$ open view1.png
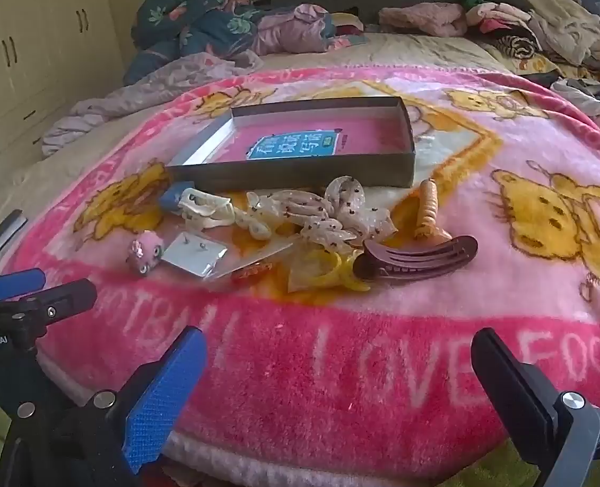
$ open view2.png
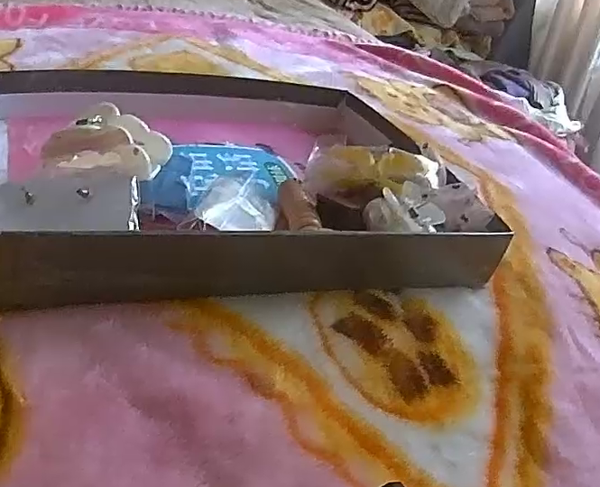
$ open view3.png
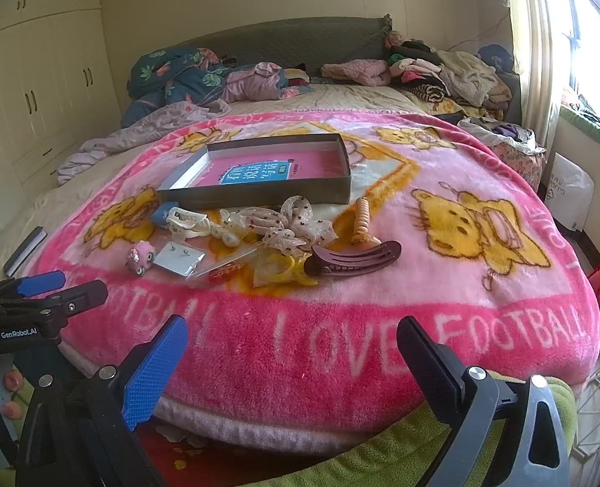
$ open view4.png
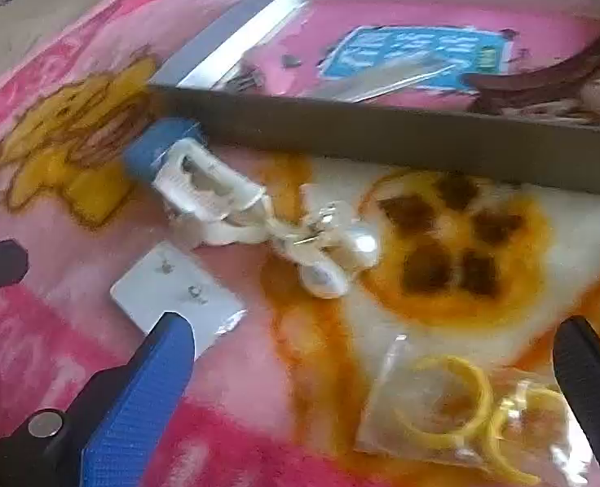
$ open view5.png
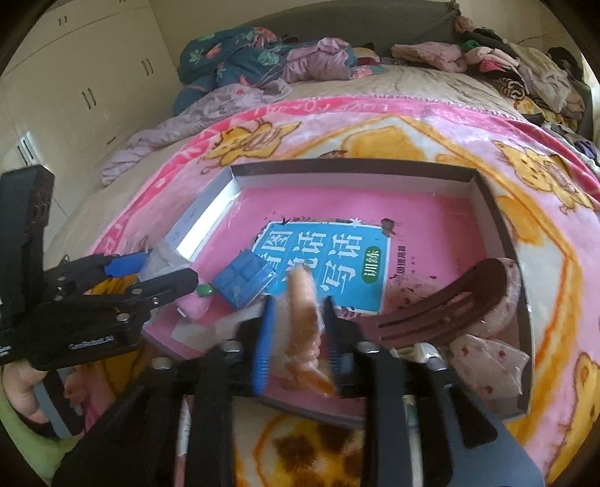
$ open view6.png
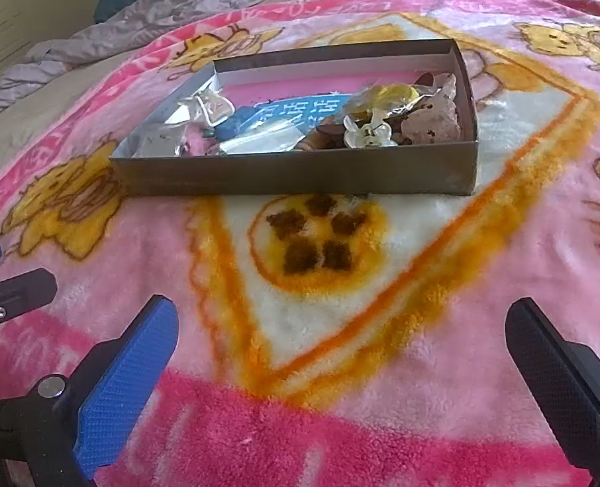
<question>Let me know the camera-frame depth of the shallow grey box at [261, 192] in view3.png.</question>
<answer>I'd estimate 0.352 m.</answer>
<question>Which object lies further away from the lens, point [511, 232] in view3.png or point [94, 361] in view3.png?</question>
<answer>It would be point [511, 232] in view3.png.</answer>
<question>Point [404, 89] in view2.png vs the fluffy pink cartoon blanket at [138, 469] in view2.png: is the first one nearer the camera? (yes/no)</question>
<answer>no</answer>
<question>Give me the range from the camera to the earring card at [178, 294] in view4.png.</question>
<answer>Approximately 0.224 m.</answer>
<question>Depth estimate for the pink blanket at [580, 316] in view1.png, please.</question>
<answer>I'd say 0.187 m.</answer>
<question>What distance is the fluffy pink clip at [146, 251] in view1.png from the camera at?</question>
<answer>The depth is 0.301 m.</answer>
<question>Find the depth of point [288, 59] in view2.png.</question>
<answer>The depth is 0.688 m.</answer>
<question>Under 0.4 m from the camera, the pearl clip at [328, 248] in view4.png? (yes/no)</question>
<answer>yes</answer>
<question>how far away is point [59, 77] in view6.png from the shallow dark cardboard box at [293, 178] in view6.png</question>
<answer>About 1.048 m, straight-line.</answer>
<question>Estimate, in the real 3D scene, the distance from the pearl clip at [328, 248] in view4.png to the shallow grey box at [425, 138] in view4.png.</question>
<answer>approx 0.075 m</answer>
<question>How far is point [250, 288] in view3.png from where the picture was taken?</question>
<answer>It's 0.262 m away.</answer>
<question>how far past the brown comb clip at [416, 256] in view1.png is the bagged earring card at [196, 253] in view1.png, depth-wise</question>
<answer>0.049 m.</answer>
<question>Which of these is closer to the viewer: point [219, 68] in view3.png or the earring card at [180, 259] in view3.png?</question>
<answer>The earring card at [180, 259] in view3.png, I think.</answer>
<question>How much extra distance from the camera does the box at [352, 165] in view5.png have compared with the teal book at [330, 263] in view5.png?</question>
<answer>I'd say 0.048 m.</answer>
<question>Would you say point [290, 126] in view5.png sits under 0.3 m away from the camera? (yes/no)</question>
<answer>no</answer>
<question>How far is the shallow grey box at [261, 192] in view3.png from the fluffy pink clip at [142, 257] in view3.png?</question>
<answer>It's about 0.183 m.</answer>
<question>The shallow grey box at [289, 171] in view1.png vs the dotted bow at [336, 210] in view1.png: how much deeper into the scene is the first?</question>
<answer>The shallow grey box at [289, 171] in view1.png is 0.049 m farther back.</answer>
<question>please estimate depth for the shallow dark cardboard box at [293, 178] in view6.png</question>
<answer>Around 0.287 m.</answer>
